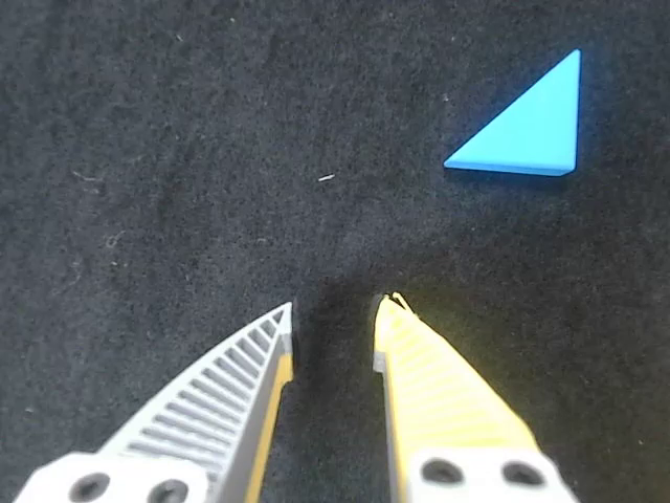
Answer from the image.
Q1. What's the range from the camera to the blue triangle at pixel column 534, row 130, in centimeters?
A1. about 12.7 cm

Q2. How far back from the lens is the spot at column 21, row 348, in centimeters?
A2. about 13.2 cm

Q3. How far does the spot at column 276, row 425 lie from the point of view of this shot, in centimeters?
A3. about 13.4 cm

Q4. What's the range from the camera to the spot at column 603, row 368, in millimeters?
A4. about 138 mm

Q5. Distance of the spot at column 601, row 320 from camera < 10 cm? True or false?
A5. false

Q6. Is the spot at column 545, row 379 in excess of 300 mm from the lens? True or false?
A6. false

